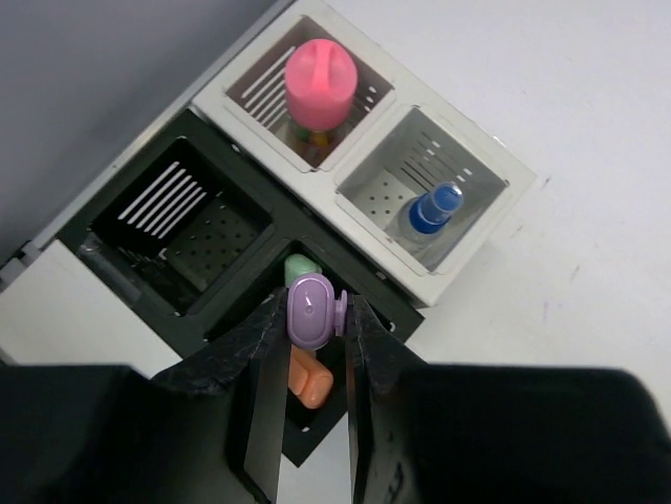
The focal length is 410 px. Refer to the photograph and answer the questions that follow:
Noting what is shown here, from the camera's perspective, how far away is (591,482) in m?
0.029

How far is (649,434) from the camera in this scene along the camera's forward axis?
3.1 centimetres

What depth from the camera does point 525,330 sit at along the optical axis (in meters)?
0.365

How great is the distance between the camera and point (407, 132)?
282 mm

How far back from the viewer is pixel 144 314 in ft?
0.739

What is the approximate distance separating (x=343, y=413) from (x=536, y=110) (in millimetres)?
347

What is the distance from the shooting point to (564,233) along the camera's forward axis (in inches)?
15.02

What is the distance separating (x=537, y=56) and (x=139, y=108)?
40.1 cm

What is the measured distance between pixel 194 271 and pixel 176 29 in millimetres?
225

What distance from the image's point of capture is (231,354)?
0.088 m

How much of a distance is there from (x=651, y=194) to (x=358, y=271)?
0.338 meters

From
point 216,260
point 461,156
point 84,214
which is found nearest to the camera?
point 84,214

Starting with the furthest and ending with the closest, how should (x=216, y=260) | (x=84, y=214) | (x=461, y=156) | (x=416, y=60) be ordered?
1. (x=416, y=60)
2. (x=216, y=260)
3. (x=461, y=156)
4. (x=84, y=214)

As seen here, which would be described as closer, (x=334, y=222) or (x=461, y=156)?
(x=334, y=222)

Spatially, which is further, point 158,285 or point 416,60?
point 416,60

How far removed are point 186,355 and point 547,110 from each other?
39.3 cm

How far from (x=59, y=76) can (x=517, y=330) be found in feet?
1.410

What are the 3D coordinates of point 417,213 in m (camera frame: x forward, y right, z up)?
(0.243, 0.048, 0.025)

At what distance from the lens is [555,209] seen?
38.5cm

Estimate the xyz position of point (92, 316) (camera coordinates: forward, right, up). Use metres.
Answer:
(0.349, -0.208, -0.052)

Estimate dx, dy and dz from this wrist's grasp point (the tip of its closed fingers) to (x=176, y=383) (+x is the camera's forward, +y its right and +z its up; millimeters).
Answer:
(-82, -20, -4)

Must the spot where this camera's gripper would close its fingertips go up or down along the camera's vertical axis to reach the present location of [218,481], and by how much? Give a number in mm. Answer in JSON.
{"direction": "down", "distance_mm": 21}

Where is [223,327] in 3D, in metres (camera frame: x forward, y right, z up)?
(0.239, -0.065, -0.041)

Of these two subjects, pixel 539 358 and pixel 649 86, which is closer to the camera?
pixel 539 358

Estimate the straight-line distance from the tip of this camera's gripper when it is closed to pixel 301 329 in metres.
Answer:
0.017

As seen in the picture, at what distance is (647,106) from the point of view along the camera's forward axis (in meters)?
0.408

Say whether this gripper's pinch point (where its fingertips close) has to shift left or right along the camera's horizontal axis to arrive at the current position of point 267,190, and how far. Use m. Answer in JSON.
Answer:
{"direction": "left", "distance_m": 0.033}
